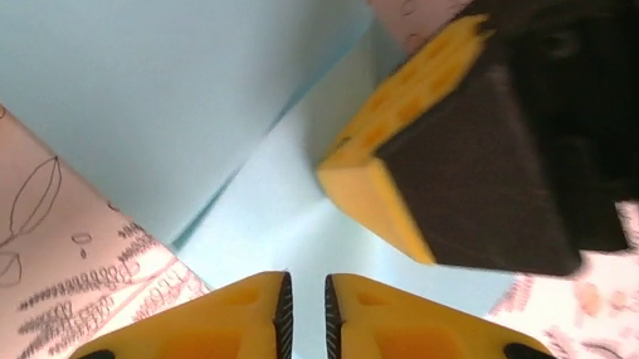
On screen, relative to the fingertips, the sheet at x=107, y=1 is higher.
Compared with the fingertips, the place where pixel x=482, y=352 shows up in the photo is lower.
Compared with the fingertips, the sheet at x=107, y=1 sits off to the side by 5.3 centimetres to the left.
